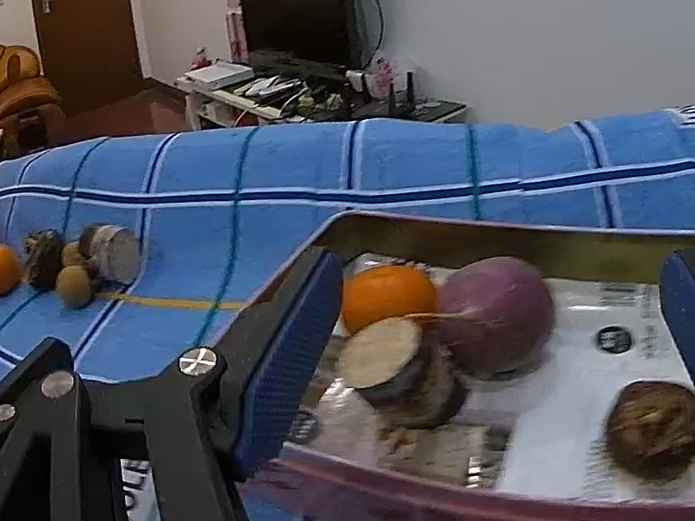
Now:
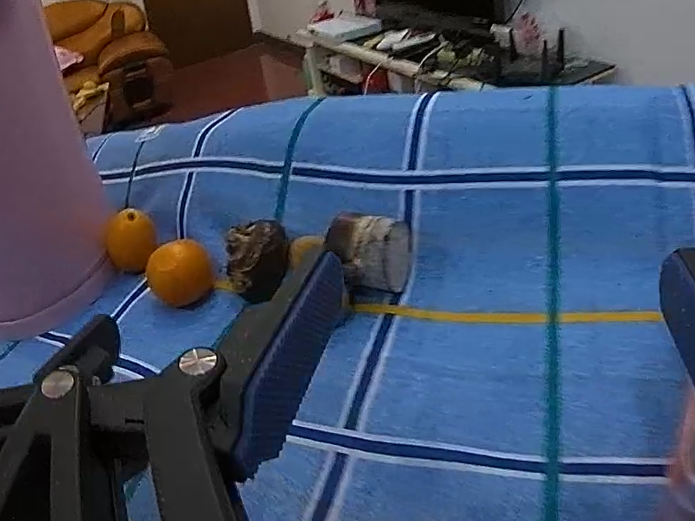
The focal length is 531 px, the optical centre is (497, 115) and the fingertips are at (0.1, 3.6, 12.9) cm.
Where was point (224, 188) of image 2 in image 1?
[34, 208]
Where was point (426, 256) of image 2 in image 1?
[152, 258]
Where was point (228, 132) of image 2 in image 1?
[41, 165]
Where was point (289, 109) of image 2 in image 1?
[84, 147]
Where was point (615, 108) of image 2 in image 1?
[292, 141]
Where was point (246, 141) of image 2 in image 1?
[50, 172]
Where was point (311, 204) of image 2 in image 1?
[84, 219]
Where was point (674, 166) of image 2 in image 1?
[329, 189]
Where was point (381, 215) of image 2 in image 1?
[117, 225]
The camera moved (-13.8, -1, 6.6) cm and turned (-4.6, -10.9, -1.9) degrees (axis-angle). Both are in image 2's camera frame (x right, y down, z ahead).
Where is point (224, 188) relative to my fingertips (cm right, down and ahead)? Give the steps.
In image 1: (34, 208)
Lens distortion: too large to triangulate
Depth by eye ≈ 29.8 cm
Right of the camera ≈ -17.0 cm
Down from the camera ≈ 4.6 cm
Offset = (right, down, depth) - fingertips = (-17.0, 4.6, 29.8) - (0.1, 3.6, 12.9) = (-17.1, 1.0, 16.9) cm
Between the fingers? no
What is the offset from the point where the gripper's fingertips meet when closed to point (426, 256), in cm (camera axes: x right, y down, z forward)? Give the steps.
In image 1: (152, 258)
Lens distortion: too large to triangulate
Depth by eye ≈ 27.0 cm
Right of the camera ≈ -3.7 cm
Down from the camera ≈ 7.4 cm
Offset = (right, down, depth) - fingertips = (-3.7, 7.4, 27.0) - (0.1, 3.6, 12.9) = (-3.8, 3.8, 14.1) cm
Between the fingers? no
